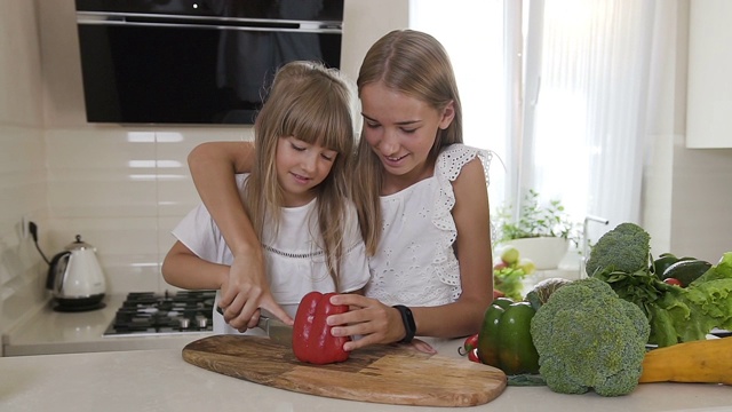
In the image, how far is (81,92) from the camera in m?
2.39

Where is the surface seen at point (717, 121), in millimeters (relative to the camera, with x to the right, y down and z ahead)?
(1334, -319, 2691)

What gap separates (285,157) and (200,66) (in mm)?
1176

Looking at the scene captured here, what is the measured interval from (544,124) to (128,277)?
1.77 metres

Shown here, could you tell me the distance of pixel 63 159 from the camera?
2.41 meters

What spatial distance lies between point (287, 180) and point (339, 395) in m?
0.52

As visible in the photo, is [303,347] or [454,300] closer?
[303,347]

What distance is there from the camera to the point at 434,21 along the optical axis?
2.82 m

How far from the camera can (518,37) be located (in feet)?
9.41

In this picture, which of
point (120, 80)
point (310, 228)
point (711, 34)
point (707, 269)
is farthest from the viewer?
point (711, 34)

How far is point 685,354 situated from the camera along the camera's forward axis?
0.87m

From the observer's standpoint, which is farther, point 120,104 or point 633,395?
point 120,104

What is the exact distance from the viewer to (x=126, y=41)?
7.25 ft

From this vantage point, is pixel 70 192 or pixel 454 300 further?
pixel 70 192

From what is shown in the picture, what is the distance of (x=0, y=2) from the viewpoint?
1934 mm

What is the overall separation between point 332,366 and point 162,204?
171 centimetres

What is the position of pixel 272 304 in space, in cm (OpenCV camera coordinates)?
(-14, 15, 106)

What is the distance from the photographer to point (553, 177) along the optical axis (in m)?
3.01

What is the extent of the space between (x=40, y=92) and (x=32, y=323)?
2.53 feet

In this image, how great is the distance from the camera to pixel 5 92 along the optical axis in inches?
77.1

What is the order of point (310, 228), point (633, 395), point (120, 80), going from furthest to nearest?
point (120, 80) → point (310, 228) → point (633, 395)

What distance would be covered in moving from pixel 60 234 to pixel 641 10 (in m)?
2.39

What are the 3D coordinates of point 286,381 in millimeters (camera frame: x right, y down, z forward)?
(-97, 213, 861)
